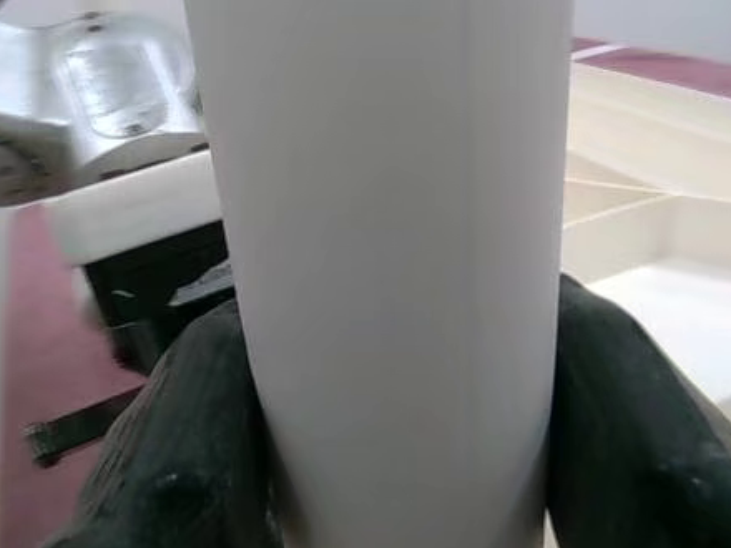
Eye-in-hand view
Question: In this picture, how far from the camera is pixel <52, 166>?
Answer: 18.0 centimeters

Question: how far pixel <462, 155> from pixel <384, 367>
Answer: 2.0 centimeters

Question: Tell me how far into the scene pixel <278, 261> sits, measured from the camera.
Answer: 6.2 centimeters

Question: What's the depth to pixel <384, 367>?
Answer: 6.2 centimeters

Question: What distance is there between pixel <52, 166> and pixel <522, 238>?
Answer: 15.8 centimeters

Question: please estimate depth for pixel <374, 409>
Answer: 6.4 centimeters

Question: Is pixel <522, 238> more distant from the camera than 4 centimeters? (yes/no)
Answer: Yes

